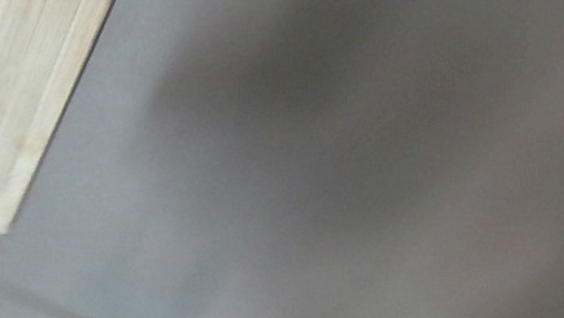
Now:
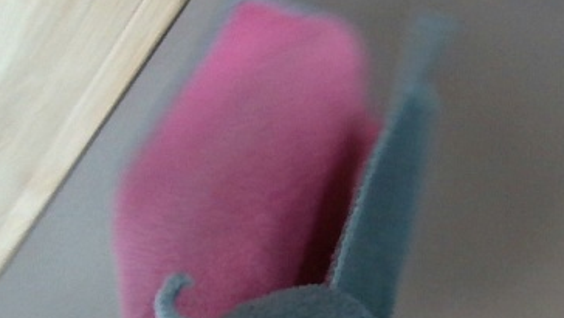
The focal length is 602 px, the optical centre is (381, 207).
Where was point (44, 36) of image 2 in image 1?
[12, 37]
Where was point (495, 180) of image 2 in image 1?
[379, 108]
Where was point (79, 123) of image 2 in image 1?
[52, 98]
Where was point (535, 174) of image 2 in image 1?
[409, 100]
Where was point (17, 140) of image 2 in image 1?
[8, 116]
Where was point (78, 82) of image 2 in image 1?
[45, 69]
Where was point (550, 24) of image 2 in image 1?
out of view
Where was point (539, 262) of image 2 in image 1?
[429, 167]
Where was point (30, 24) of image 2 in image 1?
out of view
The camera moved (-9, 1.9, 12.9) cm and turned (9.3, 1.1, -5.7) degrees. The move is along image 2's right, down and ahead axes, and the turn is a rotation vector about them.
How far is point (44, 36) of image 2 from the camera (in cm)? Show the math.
Match in image 1: (12, 37)
Lens distortion: too large to triangulate
Estimated depth ≈ 37.8 cm
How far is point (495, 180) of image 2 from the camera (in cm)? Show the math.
Match in image 1: (379, 108)
Lens distortion: small
Corrected for the turn = (379, 108) rotated by (-9.3, -1.1, 5.7) degrees = (372, 206)
Shift in x = 372 − 495 = -123 px
Pixels from centre = 372 − 381 = -9 px
Depth = (focal length × move right − pixels from centre × move ahead) / shift = (602 × (-9) − (-9) × 12.9) / (-123) = (-5418 − (-116.1)) / (-123) = -5301.9 / (-123) = 43.1 cm
